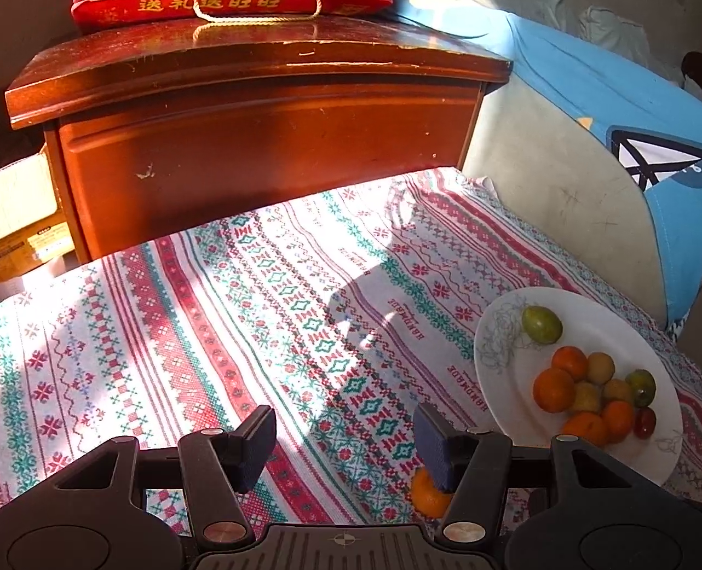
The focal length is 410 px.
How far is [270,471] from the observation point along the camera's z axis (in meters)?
0.20

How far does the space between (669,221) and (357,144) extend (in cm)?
31.6

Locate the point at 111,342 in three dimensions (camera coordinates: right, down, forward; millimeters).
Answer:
(-164, 37, 245)

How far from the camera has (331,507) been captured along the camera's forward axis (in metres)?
0.19

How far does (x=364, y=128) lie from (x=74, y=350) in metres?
0.32

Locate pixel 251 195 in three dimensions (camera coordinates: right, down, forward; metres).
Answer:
(-0.089, -0.081, 0.352)

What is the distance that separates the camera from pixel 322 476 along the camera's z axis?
206mm

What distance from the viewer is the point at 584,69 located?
0.33 metres

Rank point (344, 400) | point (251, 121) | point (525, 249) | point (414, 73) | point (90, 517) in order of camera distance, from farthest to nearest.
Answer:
1. point (525, 249)
2. point (414, 73)
3. point (251, 121)
4. point (344, 400)
5. point (90, 517)

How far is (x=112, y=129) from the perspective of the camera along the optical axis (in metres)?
0.24

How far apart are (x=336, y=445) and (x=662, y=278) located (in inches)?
13.84

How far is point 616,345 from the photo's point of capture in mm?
309

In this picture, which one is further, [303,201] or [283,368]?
[303,201]

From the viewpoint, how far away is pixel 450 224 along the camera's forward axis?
40.8cm

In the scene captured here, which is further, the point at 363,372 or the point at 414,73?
the point at 414,73

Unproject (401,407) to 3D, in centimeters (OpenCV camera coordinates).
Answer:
(3.2, 7.6, 24.4)

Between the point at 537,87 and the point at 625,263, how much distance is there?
21.4 cm

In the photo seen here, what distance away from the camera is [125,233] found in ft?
0.98

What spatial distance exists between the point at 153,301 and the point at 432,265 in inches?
9.18

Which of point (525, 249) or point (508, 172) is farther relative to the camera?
point (508, 172)

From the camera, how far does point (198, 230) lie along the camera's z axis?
1.039 ft

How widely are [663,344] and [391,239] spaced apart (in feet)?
0.97

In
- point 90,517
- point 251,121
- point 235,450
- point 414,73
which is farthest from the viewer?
point 414,73
